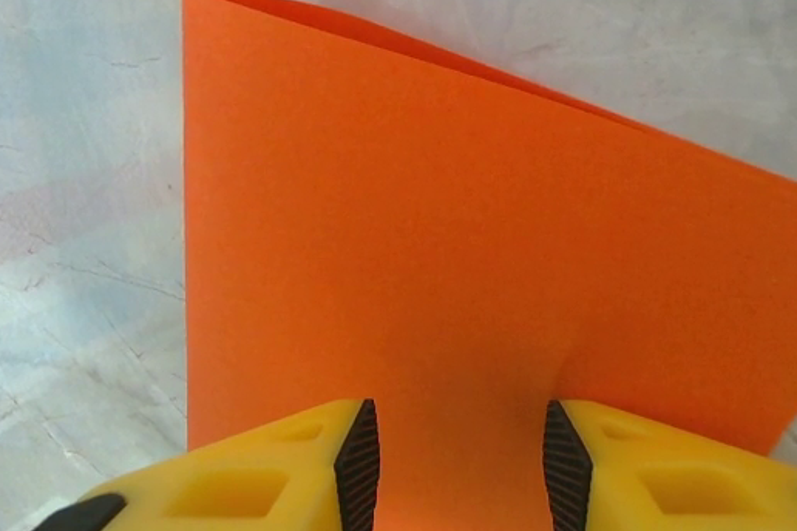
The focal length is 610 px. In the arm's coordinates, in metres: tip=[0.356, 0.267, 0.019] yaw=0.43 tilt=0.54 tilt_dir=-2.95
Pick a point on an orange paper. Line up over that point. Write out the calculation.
Orange paper: pixel (427, 233)
Spot straight below the gripper: (474, 415)
Gap right in the image ~ -0.006 m
Gap up in the image ~ 0.031 m
Image right, in the arm's axes = (cos(yaw), sin(yaw)) = (cos(0.43), sin(0.43)) = (0.909, 0.417)
Image up, in the arm's axes = (-sin(yaw), cos(yaw)) = (-0.417, 0.909)
Move = gap right * image right + gap up * image up = -0.006 * (0.909, 0.417) + 0.031 * (-0.417, 0.909) = (-0.018, 0.026) m
New position = tip + move = (0.356, 0.267) + (-0.018, 0.026) = (0.338, 0.293) m
Distance to move = sqrt((-0.018)**2 + 0.026**2) = 0.032 m
Lined up to begin with (within 0.02 m)? 0.032 >= 0.02, so no
